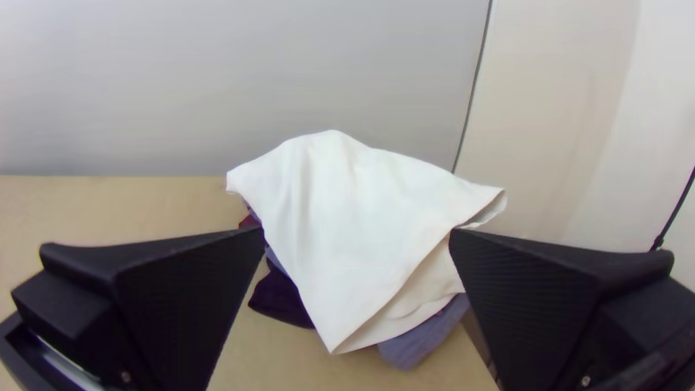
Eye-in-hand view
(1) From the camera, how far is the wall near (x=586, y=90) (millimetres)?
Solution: 796 mm
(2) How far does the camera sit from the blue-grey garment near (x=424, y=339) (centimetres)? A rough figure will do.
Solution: 27 cm
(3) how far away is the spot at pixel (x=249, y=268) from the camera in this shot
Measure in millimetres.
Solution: 95 mm
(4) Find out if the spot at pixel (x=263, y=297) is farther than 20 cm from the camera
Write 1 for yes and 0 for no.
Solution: 1
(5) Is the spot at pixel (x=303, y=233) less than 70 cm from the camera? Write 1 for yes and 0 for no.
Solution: 1
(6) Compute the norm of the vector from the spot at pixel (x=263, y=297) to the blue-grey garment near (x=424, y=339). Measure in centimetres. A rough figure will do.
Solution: 19 cm
